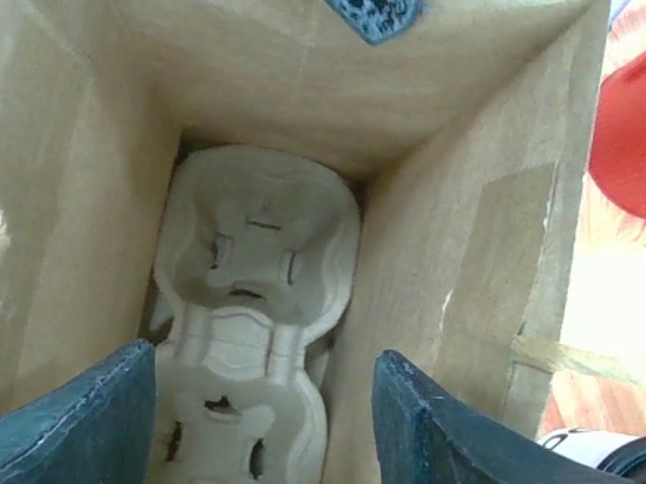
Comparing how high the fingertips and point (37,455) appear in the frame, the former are higher.
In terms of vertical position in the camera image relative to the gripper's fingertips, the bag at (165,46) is further up.
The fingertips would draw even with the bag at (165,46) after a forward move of 9 cm.
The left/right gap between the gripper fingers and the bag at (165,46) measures 3 cm to the left.
